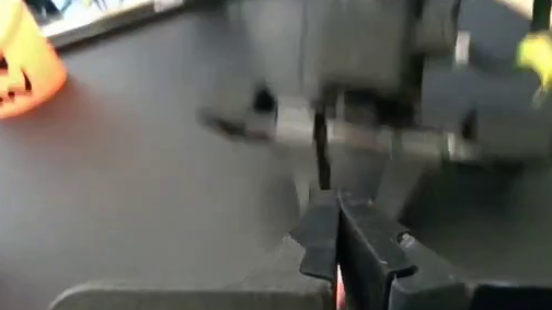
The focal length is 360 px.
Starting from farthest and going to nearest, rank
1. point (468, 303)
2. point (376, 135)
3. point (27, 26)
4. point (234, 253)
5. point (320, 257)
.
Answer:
1. point (27, 26)
2. point (234, 253)
3. point (376, 135)
4. point (320, 257)
5. point (468, 303)

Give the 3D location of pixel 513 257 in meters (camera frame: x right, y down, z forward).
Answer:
(0.128, 0.056, 0.182)

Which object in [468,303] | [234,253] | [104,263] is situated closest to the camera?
[468,303]

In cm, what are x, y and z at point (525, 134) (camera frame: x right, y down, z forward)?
(13.3, -1.1, 17.9)

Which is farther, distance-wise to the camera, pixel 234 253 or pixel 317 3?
pixel 317 3

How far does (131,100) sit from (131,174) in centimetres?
14.0

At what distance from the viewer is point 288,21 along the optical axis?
18.68 inches

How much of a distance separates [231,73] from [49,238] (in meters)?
0.237

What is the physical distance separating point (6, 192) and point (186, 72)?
0.730 ft

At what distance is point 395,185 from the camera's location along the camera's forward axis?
192 millimetres

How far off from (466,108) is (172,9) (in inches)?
20.01

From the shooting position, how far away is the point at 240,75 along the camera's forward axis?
1.329ft

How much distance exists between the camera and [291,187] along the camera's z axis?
10.41 inches

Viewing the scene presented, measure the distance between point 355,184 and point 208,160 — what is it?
13.4 centimetres

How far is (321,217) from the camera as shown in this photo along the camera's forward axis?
0.274 feet

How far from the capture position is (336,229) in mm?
79

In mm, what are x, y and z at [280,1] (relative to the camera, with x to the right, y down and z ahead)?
(8, -230, 530)

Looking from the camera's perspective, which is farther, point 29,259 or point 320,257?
point 29,259

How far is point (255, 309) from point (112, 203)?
30.8cm

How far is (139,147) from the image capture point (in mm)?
359

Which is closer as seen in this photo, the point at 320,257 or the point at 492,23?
the point at 320,257

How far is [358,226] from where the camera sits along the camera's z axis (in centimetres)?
7.8

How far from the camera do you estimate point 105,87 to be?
1.581 feet
